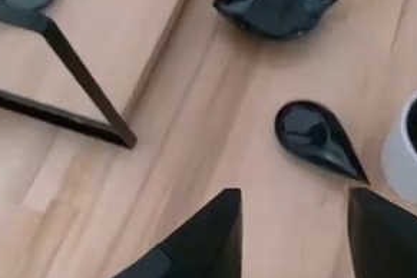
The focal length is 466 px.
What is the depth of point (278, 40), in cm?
43.0
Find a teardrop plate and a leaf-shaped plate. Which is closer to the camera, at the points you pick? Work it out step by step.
Teardrop plate: at (323, 139), depth ≈ 37.7 cm
Leaf-shaped plate: at (277, 0), depth ≈ 41.5 cm
Compare the depths: 37.7 < 41.5
Answer: teardrop plate
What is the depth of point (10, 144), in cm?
40.0
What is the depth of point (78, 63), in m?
0.268
